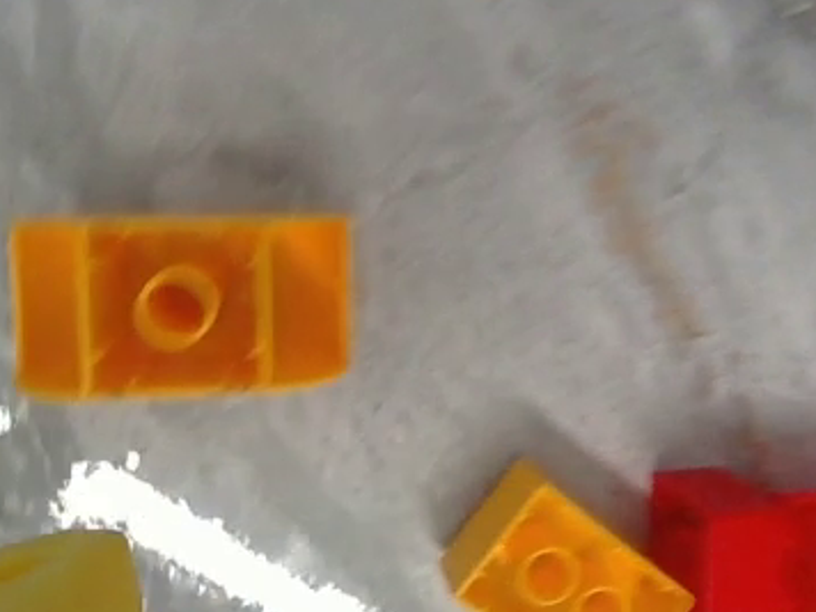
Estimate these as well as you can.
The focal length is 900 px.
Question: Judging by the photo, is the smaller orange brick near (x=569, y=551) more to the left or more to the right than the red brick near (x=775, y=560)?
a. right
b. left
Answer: b

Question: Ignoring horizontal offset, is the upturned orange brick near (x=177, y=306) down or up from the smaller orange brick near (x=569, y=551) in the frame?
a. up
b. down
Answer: a

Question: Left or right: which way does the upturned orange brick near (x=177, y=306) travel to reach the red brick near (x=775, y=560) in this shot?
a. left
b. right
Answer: b

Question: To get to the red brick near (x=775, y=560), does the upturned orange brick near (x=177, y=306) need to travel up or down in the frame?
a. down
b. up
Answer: a

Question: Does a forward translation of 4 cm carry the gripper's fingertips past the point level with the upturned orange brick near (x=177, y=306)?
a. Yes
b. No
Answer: b

